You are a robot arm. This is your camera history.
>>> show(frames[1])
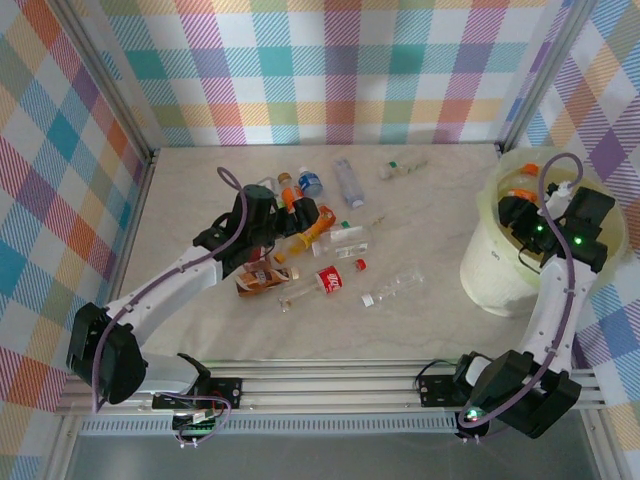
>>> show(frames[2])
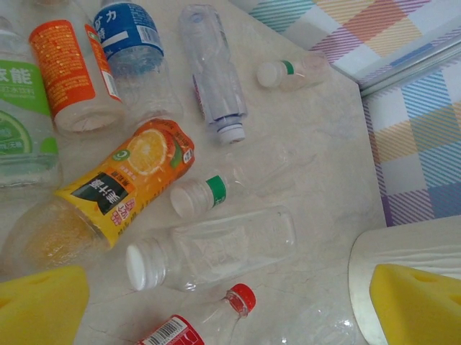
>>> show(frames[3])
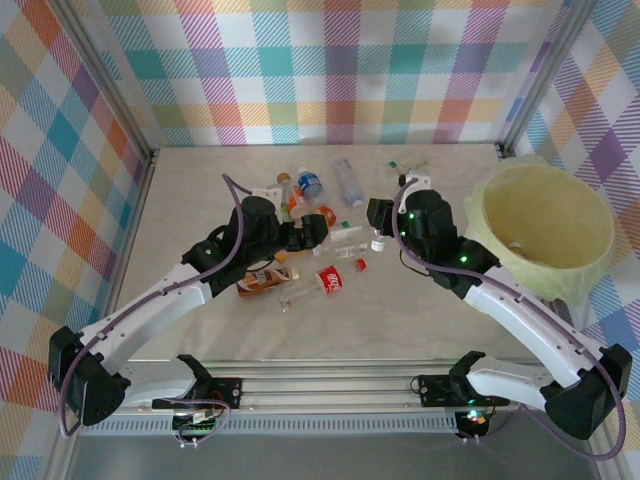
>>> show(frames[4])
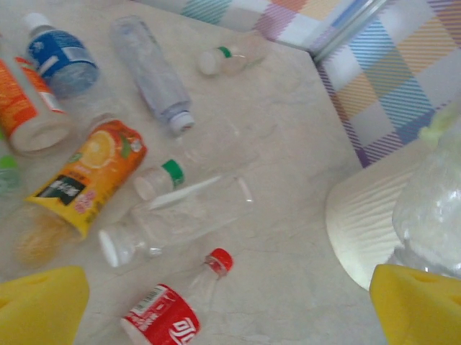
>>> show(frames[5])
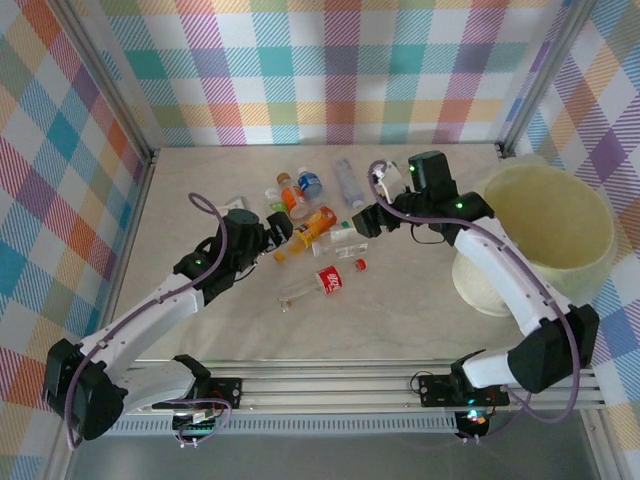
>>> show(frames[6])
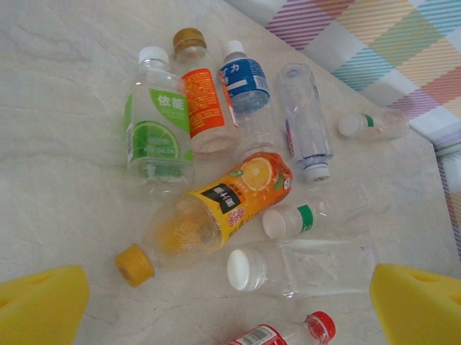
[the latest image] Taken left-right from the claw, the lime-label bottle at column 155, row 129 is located 6 cm left.
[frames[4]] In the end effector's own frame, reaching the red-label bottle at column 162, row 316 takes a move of 6 cm left, 15 cm down and 10 cm forward.
